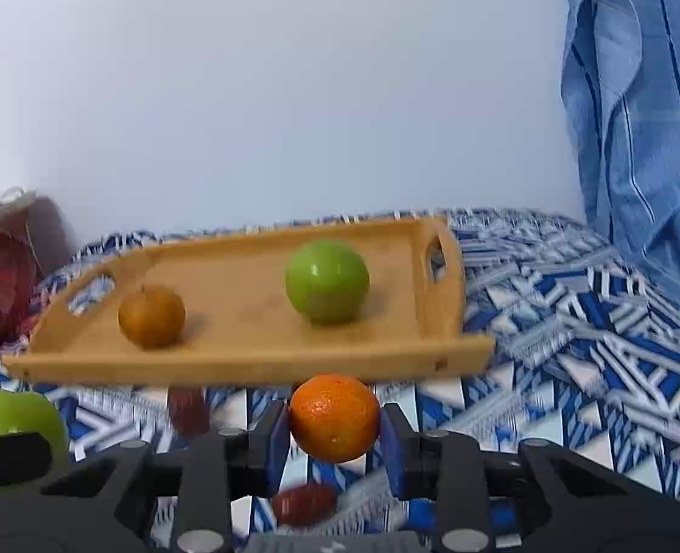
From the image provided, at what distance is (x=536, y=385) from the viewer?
0.829 ft

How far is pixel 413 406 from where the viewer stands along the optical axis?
0.249 metres

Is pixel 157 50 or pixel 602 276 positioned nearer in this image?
pixel 602 276

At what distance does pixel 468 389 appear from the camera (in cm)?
25.6

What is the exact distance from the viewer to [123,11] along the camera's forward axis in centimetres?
59.4

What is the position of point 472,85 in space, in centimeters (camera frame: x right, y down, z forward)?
(19.5, -28.5, 61.2)

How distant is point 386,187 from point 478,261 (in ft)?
0.959

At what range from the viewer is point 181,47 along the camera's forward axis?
62.1 cm

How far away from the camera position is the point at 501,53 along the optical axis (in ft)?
1.921

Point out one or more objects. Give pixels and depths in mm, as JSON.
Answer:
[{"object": "tray", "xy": [243, 362], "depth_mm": 269}, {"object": "apple", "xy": [327, 281], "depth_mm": 304}, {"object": "brown fruit", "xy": [152, 317], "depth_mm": 308}]

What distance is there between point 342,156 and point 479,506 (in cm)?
65.0

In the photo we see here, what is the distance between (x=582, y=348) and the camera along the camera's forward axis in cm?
28.2

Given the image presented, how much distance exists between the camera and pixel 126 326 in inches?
12.16

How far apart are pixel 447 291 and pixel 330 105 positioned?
17.32 inches

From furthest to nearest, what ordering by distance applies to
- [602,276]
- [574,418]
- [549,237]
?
[549,237] > [602,276] > [574,418]

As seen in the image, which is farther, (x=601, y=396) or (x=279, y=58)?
(x=279, y=58)

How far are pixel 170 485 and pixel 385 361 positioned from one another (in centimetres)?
18.6

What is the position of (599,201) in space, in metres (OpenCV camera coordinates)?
(0.400, -0.120, 0.616)
